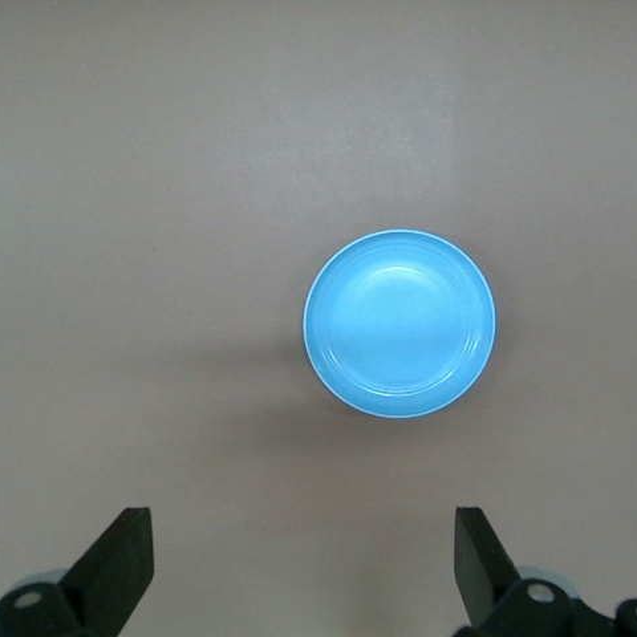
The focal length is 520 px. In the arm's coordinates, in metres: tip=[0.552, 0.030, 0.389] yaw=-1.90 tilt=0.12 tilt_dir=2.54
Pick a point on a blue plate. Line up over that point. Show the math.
Blue plate: pixel (400, 312)
Going straight down, the gripper lands at: (339, 310)
Gap right in the picture: about 0.065 m
Gap up in the picture: about -0.003 m
Picture right, in the arm's axes = (cos(yaw), sin(yaw)) = (cos(-1.90), sin(-1.90)) = (-0.323, -0.946)
Picture up, in the arm's axes = (-sin(yaw), cos(yaw)) = (0.946, -0.323)
Move = gap right * picture right + gap up * picture up = 0.065 * (-0.323, -0.946) + (-0.003) * (0.946, -0.323) = (-0.024, -0.061) m
Goal = tip + move = (0.552, 0.030) + (-0.024, -0.061) = (0.528, -0.031) m
Distance to move = sqrt((-0.024)^2 + (-0.061)^2) = 0.066 m
Lined up before the move (within 0.02 m)? 0.066 >= 0.02, so no
